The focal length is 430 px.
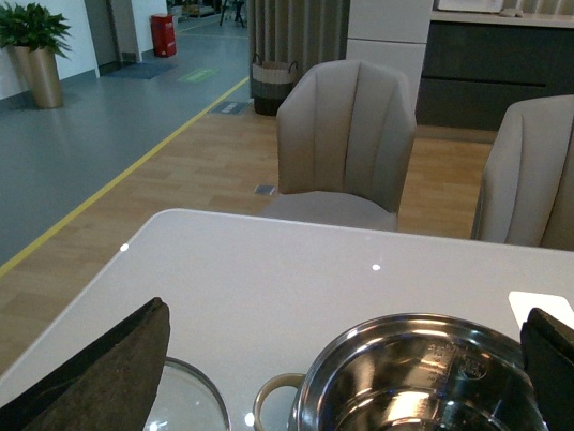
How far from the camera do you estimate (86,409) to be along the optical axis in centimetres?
6.9

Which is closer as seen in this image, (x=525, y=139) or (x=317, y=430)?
(x=317, y=430)

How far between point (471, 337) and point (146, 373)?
0.359 meters

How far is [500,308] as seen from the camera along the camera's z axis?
2.036 feet

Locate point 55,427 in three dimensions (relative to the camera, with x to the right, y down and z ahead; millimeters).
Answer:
(-34, 31, 62)

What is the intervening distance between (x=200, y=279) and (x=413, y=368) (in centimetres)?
39.0

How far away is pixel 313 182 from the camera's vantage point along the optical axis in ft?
5.178

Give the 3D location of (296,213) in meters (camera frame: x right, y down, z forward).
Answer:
(0.031, -0.005, 1.442)

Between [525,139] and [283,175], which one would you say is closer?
[525,139]

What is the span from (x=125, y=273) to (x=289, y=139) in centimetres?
89.8

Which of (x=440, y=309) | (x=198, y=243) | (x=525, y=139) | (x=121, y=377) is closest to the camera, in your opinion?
(x=121, y=377)

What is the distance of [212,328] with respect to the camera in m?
0.587

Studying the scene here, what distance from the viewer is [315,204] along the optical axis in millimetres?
1501

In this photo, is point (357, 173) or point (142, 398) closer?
point (142, 398)

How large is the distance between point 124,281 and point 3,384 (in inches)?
8.36

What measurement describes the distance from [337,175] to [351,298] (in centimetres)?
95.3

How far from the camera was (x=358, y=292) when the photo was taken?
0.656 metres

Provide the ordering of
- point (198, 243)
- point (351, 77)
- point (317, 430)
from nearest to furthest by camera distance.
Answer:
point (317, 430) < point (198, 243) < point (351, 77)

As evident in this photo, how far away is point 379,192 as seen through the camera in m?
1.458

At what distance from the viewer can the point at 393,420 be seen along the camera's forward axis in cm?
39.9

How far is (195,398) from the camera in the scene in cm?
48.7

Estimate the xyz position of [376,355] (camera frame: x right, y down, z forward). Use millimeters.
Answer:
(81, 126, 379)

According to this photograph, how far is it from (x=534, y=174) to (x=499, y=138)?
128mm
